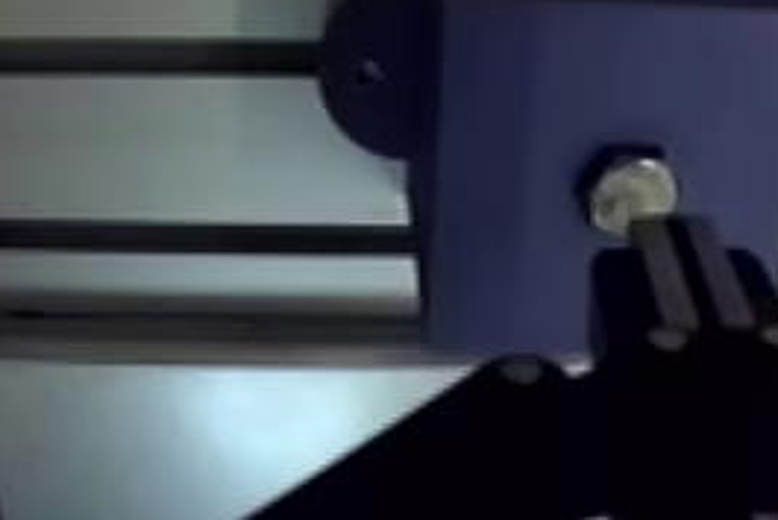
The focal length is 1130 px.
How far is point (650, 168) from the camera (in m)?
0.211
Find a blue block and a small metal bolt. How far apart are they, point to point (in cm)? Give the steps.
Blue block: pixel (626, 39), depth ~ 20.3 cm
Small metal bolt: pixel (632, 177), depth ~ 21.0 cm
Offset across the image ~ 2.5 cm
Depth offset = 21.0 - 20.3 = 0.7 cm
Total distance = sqrt(offset across the image**2 + depth offset**2) = sqrt(2.5**2 + 0.7**2) = 2.6 cm
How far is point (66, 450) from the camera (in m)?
0.296
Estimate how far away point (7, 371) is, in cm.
28.2
